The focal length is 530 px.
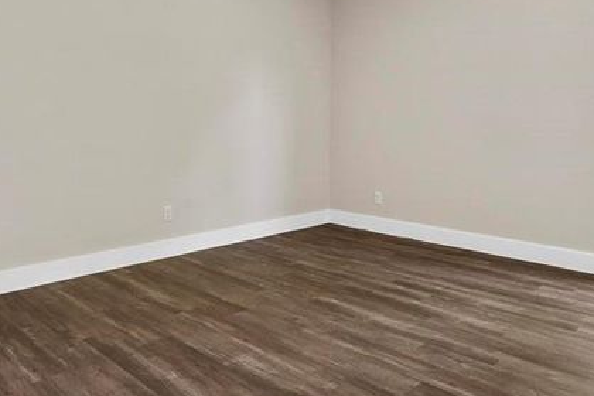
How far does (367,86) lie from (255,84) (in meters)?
1.22

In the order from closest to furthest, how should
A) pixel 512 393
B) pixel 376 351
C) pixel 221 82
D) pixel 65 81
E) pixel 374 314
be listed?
pixel 512 393, pixel 376 351, pixel 374 314, pixel 65 81, pixel 221 82

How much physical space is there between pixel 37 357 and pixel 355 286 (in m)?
1.98

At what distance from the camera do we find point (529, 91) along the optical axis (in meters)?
4.23

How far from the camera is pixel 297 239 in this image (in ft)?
17.1

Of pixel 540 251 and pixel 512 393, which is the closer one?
pixel 512 393

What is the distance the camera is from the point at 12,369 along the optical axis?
2.62 meters

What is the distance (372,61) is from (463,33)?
1.06 meters

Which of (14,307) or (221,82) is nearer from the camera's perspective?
(14,307)

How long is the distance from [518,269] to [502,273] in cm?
20

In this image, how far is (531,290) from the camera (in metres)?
3.65

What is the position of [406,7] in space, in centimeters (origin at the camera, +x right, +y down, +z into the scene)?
(108, -189, 500)

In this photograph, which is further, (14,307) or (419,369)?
(14,307)

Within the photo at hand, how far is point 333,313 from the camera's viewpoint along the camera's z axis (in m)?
3.29

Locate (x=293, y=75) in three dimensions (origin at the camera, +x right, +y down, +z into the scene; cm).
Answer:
(-3, -130, 543)

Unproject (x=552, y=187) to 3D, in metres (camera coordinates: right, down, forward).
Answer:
(2.04, -0.10, 4.19)

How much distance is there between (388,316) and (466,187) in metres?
1.98

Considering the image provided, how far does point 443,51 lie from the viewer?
15.7ft

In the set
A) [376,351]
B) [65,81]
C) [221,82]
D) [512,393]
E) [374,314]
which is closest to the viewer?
[512,393]

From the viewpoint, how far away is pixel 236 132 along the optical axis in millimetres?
4996

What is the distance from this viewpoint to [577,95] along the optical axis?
3958mm

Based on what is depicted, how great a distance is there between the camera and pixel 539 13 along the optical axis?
4.08 metres

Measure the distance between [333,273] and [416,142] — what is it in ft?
5.73
